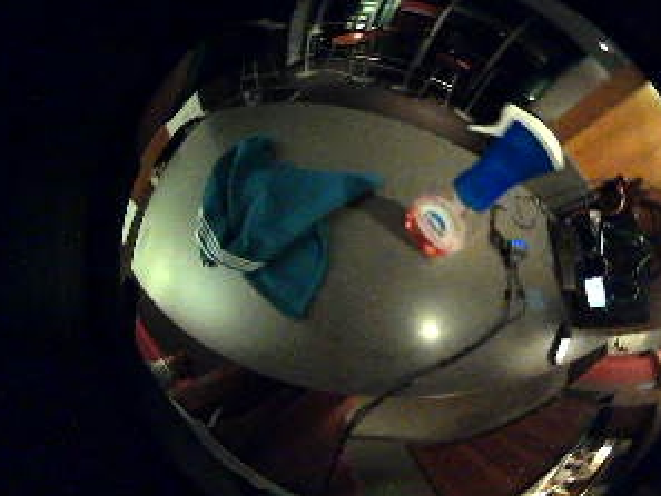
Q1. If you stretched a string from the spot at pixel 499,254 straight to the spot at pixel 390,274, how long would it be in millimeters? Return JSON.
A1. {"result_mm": 279}

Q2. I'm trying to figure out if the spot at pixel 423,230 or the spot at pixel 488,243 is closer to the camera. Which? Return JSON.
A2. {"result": "spot at pixel 423,230"}

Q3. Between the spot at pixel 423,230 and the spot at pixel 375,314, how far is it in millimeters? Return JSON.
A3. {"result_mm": 155}

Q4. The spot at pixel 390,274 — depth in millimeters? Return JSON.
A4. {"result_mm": 271}

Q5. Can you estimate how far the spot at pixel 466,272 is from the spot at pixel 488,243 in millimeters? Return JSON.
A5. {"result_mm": 106}

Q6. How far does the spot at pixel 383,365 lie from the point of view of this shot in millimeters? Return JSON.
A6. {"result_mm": 226}

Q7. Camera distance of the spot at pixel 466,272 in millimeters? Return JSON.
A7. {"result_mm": 256}

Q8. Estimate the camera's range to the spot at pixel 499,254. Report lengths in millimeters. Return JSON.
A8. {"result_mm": 256}

